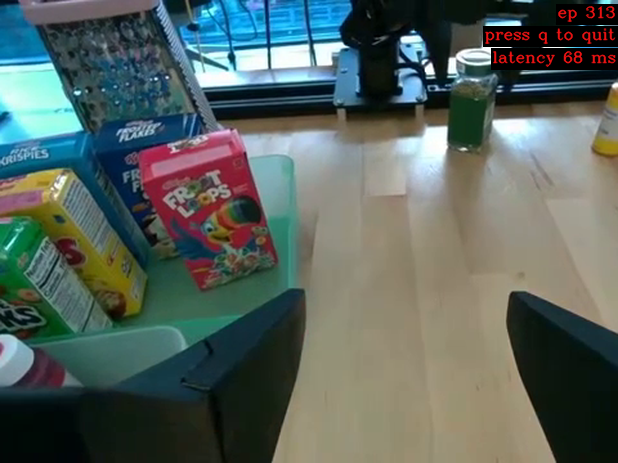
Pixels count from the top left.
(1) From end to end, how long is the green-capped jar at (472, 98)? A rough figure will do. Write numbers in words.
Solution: One hundred eleven millimetres
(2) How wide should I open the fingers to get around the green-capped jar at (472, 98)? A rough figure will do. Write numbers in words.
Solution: Fifty millimetres
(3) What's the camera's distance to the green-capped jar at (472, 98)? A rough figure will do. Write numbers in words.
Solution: Four hundred fifty-five millimetres
